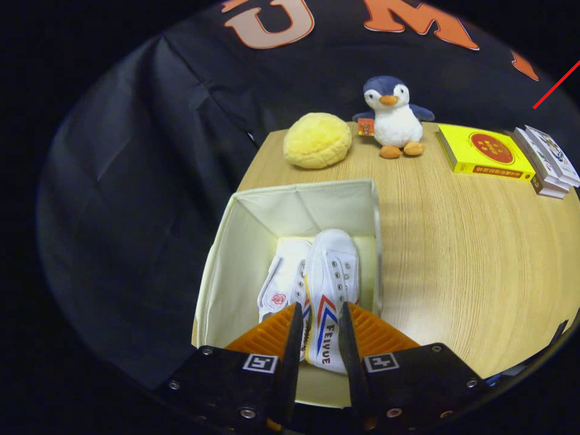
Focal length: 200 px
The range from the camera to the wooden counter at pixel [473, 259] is 0.224 meters.
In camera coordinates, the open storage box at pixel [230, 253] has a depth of 0.258 meters.
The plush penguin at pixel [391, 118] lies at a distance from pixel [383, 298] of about 0.409 meters.
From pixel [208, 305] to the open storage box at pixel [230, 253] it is 0.086 meters.
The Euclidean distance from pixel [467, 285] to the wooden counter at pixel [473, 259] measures 0.055 meters.
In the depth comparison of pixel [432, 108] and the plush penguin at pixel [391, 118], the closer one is the plush penguin at pixel [391, 118].
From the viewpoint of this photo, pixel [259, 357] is 0.068 meters away.
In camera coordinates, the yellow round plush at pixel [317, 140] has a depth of 0.383 meters.
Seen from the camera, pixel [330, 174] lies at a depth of 0.438 meters.
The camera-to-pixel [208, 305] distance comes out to 0.207 meters.
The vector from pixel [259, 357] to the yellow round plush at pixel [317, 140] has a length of 0.411 meters.
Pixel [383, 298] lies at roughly 0.263 meters from the camera.
